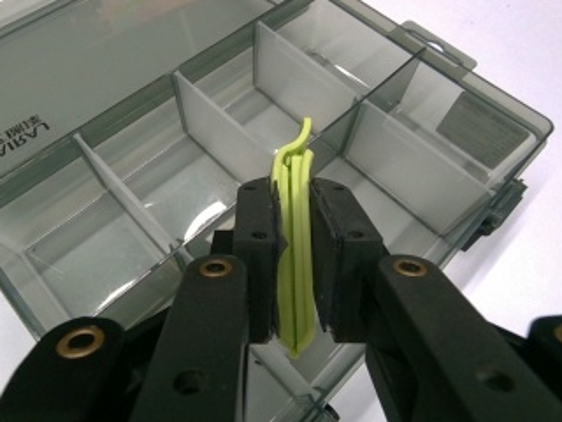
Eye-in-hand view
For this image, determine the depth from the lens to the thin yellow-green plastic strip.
~3.8 inches
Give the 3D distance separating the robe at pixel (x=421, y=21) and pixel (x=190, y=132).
can't see any robe
